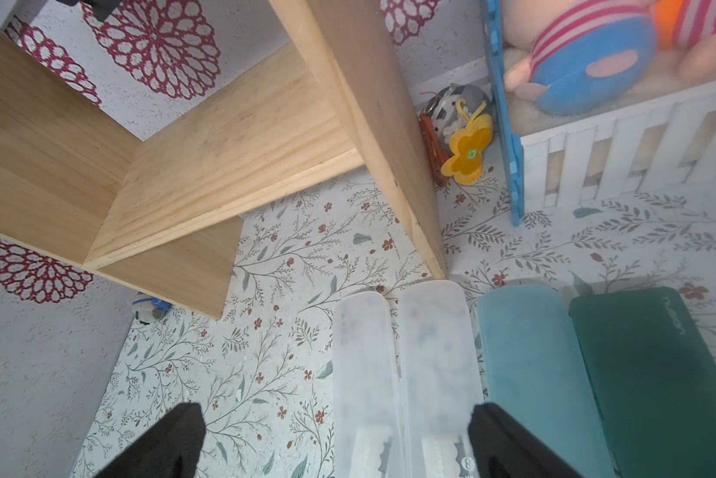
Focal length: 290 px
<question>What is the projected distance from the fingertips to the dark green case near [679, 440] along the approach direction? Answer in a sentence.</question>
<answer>The remaining forward travel before the fingers are even with the dark green case near [679, 440] is 6.8 centimetres.</answer>
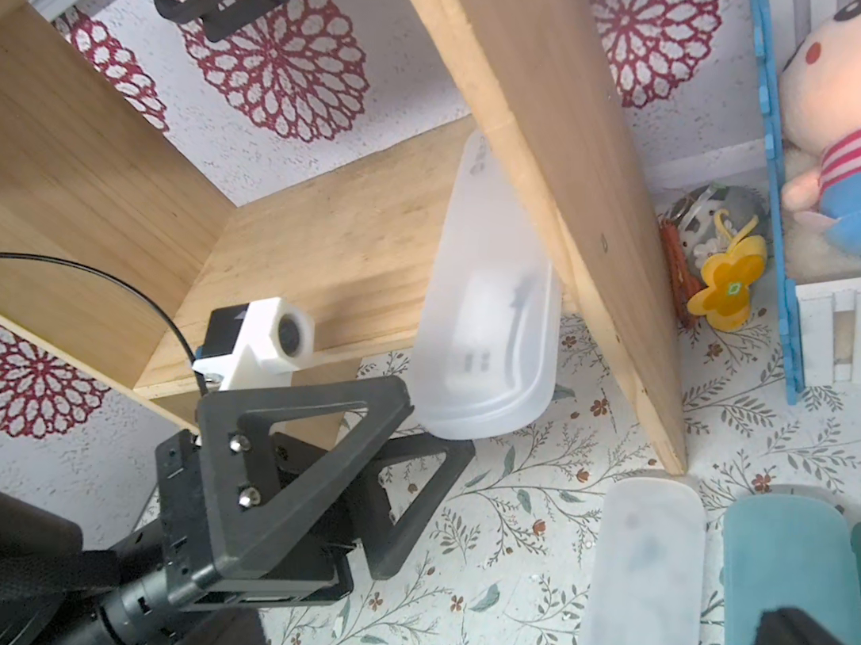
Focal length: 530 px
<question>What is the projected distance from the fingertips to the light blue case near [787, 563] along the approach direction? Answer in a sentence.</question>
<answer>The remaining forward travel before the fingers are even with the light blue case near [787, 563] is 18.7 centimetres.</answer>
